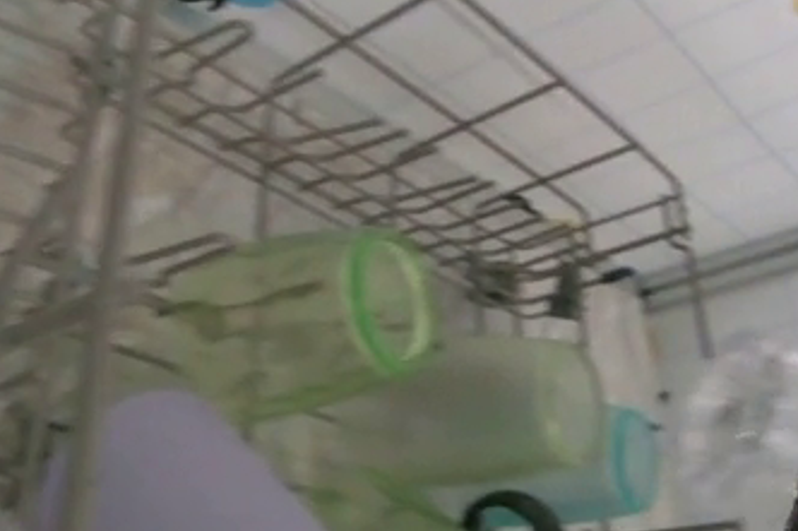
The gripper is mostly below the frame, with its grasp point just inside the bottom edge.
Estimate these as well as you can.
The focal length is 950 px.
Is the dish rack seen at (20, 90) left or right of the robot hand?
Left.
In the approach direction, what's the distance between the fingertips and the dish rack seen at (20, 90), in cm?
Around 34.4 centimeters.
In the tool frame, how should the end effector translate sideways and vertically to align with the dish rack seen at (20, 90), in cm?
Left: 14.8 centimeters, down: 9.2 centimeters.
